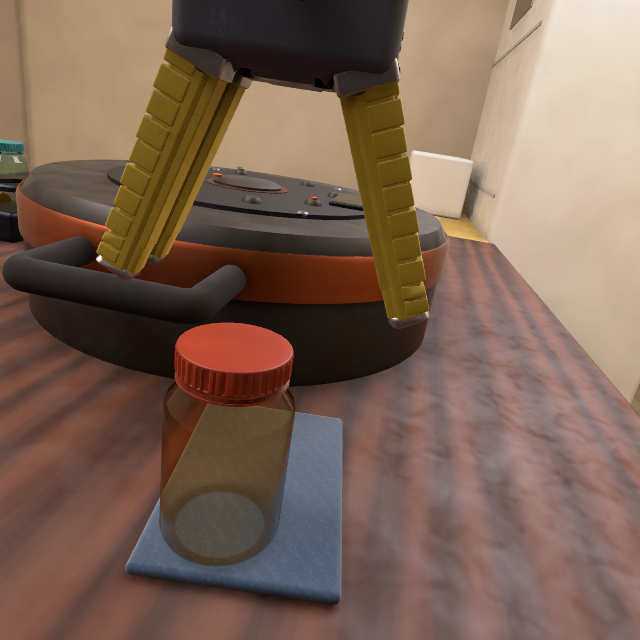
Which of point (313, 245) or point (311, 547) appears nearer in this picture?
point (311, 547)

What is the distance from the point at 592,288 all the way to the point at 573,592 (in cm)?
151.1

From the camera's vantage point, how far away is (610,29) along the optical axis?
53.22 inches

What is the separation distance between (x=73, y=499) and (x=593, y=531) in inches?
14.20

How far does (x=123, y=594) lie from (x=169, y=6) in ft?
10.066

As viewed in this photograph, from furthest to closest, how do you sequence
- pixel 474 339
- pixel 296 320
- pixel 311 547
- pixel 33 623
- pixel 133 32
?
pixel 133 32
pixel 474 339
pixel 296 320
pixel 311 547
pixel 33 623

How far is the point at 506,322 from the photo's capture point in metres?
0.772

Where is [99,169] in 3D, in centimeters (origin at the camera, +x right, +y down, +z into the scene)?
(-28.9, -19.7, 63.9)

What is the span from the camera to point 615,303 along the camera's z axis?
1597 mm

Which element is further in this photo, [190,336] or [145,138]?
[190,336]

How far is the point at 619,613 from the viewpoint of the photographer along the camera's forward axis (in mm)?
291

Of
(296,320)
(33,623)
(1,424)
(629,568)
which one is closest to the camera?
(33,623)

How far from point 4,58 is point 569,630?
3.502 metres

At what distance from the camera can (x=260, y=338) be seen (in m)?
0.269

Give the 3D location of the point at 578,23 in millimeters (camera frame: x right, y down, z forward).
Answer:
(721, -827, 1359)

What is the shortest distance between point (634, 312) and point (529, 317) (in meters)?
1.036

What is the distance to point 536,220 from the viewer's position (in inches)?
61.08

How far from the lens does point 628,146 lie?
1.440 m

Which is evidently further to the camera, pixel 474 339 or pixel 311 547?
pixel 474 339

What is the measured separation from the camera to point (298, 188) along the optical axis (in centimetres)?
71.7

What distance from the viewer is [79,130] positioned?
9.618 feet

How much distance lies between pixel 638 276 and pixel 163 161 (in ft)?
5.674

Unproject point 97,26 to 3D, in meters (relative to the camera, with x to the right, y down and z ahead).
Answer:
(-1.239, -1.634, 2.714)
